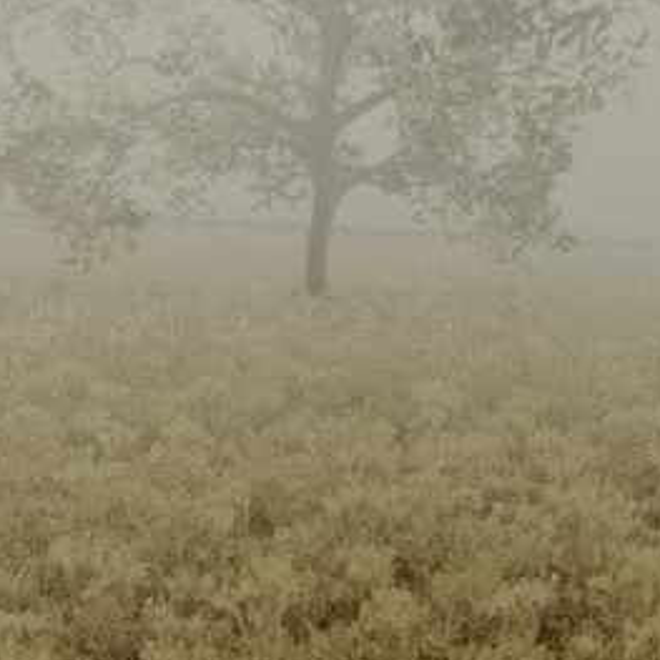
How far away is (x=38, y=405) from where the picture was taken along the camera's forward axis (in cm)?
940

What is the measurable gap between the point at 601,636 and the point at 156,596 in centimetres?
303

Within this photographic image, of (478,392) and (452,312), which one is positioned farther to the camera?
(452,312)

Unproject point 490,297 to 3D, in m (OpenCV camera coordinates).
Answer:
(3.97, -0.76, 20.03)

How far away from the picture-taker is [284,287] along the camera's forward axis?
62.4ft

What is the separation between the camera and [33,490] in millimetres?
7420

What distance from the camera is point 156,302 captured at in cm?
1553

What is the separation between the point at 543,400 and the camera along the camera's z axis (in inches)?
375

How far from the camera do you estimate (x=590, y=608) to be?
5.46m

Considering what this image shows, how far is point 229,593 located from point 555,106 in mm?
10819

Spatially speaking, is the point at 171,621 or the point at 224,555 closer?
the point at 171,621

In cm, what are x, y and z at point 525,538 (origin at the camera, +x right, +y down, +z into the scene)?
(161, 172, 640)

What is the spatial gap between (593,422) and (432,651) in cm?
607

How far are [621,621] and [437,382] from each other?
5.60m

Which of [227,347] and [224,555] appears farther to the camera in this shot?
[227,347]

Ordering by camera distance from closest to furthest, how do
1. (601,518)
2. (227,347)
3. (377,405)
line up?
(601,518), (377,405), (227,347)

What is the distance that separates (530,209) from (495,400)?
848 centimetres

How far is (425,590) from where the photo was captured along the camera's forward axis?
19.4ft

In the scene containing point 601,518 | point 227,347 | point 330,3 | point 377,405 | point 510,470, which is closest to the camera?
point 601,518

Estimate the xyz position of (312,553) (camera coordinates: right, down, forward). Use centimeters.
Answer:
(-14, 167, 599)

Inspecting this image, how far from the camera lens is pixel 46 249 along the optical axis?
936 inches

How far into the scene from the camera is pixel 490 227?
18477mm

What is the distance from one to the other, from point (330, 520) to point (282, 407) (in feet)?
12.7
